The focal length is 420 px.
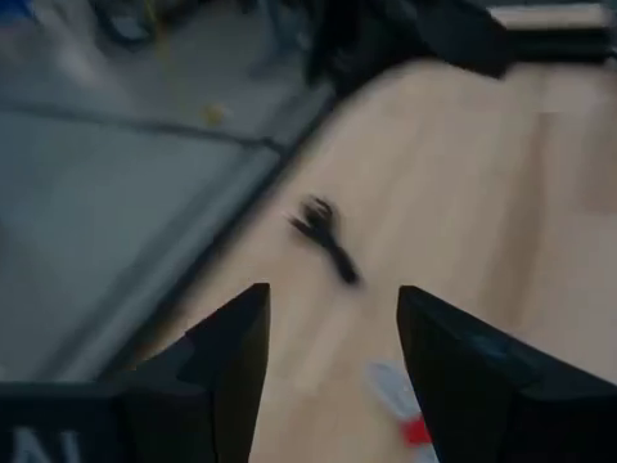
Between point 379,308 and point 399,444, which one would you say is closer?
point 399,444

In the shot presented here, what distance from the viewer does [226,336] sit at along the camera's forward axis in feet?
0.24

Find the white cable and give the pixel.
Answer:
(401, 410)

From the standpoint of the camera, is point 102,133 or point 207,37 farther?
point 207,37

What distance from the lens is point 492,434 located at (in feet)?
0.21

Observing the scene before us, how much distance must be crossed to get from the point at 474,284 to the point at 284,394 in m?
0.18

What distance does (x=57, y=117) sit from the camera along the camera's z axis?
297.7 cm

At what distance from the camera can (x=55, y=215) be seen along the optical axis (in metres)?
2.10

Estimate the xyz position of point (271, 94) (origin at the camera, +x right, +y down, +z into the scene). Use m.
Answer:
(-0.223, -0.830, 2.530)

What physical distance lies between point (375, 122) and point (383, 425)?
0.38 m

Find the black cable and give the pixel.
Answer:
[327,241]

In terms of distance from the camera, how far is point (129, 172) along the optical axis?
2242mm

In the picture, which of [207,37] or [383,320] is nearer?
[383,320]

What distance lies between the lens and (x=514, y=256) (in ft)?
1.17

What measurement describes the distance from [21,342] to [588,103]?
6.036ft

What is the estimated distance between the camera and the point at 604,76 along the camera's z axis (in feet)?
1.66

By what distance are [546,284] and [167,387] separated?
34.5cm

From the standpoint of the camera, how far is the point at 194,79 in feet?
9.70

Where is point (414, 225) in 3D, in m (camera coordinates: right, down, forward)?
(0.103, -0.005, 0.405)
